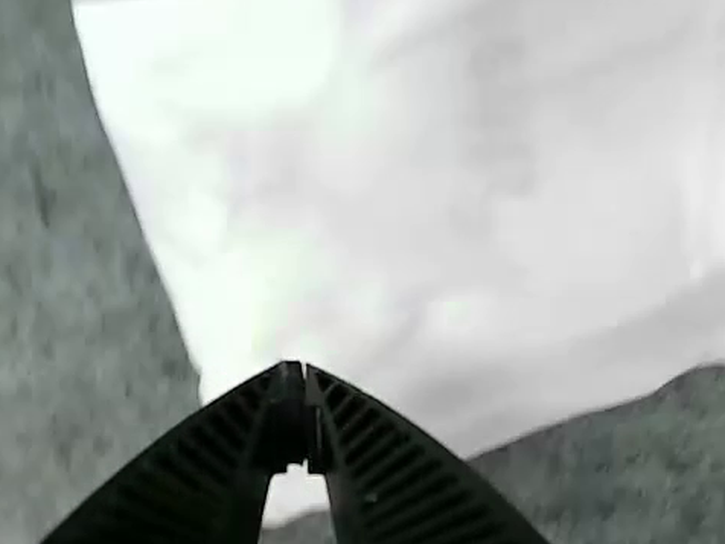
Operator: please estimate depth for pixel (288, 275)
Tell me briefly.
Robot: In camera coordinates, pixel (288, 275) has a depth of 19 centimeters.
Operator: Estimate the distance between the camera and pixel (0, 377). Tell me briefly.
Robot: The picture puts pixel (0, 377) at a depth of 19 centimeters.
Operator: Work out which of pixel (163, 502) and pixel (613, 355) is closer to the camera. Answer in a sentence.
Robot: Between pixel (163, 502) and pixel (613, 355), the one closer to the camera is pixel (163, 502).
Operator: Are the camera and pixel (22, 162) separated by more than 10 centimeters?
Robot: Yes.
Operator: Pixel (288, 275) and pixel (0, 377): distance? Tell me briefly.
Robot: Pixel (288, 275) and pixel (0, 377) are 9 centimeters apart.
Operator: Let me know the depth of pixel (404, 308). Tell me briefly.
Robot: Looking through the camera, pixel (404, 308) is about 20 centimeters away.
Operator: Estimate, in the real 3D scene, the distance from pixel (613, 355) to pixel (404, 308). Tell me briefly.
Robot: The distance separating pixel (613, 355) and pixel (404, 308) is roughly 7 centimeters.
